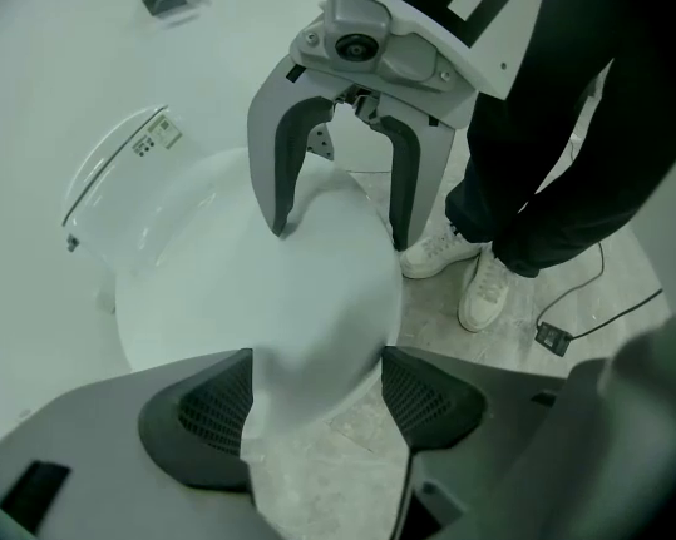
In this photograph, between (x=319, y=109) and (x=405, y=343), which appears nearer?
(x=319, y=109)

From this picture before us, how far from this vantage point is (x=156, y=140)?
0.840 ft

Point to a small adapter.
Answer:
[554, 340]

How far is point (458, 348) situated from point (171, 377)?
60.7 centimetres

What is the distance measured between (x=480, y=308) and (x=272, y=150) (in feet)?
1.95

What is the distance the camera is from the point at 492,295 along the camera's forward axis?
464 millimetres

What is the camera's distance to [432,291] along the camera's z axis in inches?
21.94

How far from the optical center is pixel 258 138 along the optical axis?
9.8 cm

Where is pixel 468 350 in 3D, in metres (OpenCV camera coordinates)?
(0.363, 0.224, 0.461)

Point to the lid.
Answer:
(255, 290)

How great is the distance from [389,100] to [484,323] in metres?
0.58

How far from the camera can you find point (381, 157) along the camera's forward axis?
0.77 metres

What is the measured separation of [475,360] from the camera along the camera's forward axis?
44.0 cm

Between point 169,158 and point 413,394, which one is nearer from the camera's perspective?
point 413,394

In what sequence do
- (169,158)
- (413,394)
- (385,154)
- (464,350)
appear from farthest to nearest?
(385,154), (464,350), (169,158), (413,394)

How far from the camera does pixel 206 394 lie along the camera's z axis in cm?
4.7

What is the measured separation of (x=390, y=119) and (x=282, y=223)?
10.4 centimetres

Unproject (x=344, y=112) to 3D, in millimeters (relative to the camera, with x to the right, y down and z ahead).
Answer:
(38, -616, 606)

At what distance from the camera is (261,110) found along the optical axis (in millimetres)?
87
